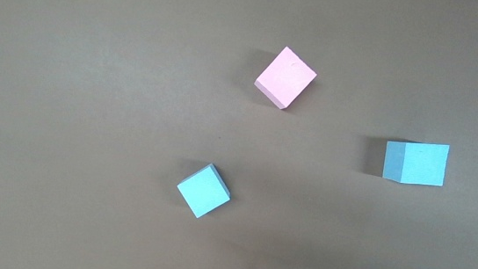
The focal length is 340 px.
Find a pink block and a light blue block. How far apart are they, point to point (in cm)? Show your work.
Pink block: at (283, 80), depth ≈ 49.2 cm
Light blue block: at (203, 190), depth ≈ 52.5 cm
Offset in the image plane ≈ 19.7 cm
Depth offset = 52.5 - 49.2 = 3.3 cm
Total distance = √(offset in the image plane² + depth offset²) = √(19.7² + 3.3²) = 20.0 cm
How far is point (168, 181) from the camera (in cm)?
59.0
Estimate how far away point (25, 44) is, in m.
0.58
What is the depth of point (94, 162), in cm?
59.6
